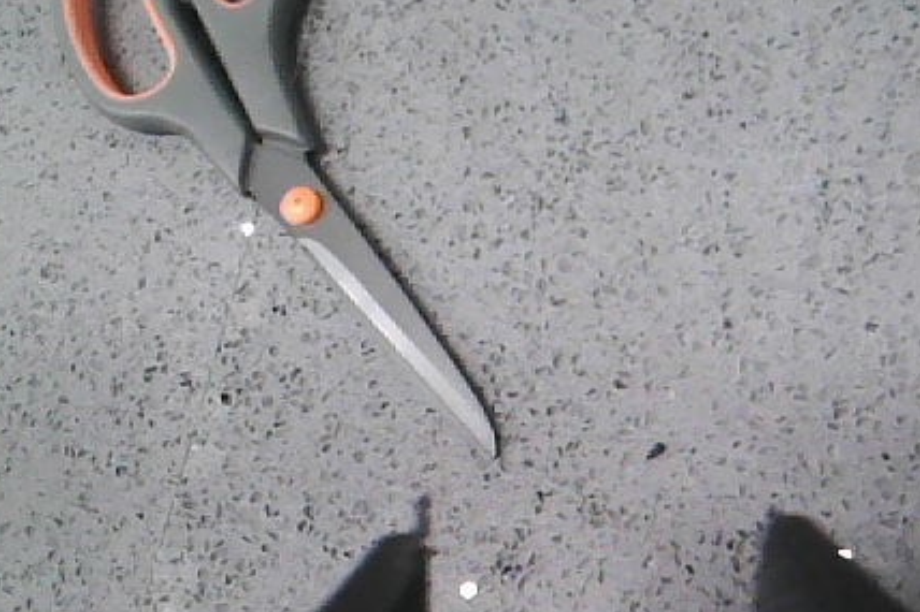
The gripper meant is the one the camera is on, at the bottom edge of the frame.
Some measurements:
To line the gripper up with the scissors at <228, 93>, it needs to move 94 millimeters to the left.
The scissors at <228, 93> lie ahead of the gripper tips, along the gripper axis, by 182 millimeters.
